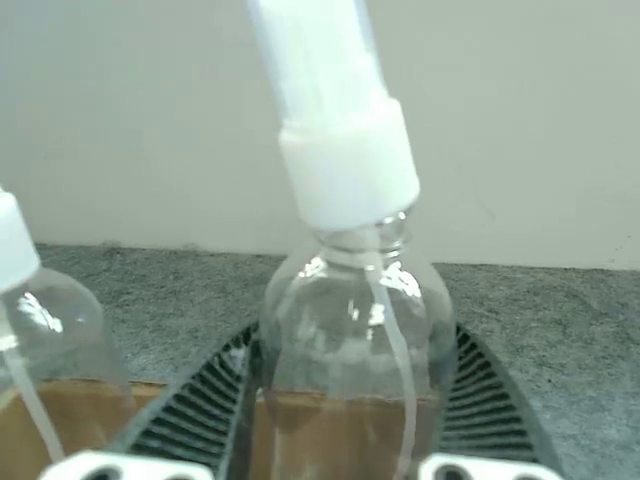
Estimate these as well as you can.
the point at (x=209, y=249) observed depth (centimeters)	33.3
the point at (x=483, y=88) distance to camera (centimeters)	25.0
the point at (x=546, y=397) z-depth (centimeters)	19.1
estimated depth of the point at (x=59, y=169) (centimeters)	32.9
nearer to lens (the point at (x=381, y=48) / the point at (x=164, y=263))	point at (x=381, y=48)
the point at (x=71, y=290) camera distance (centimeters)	11.4
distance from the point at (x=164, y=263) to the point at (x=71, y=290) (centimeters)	21.0
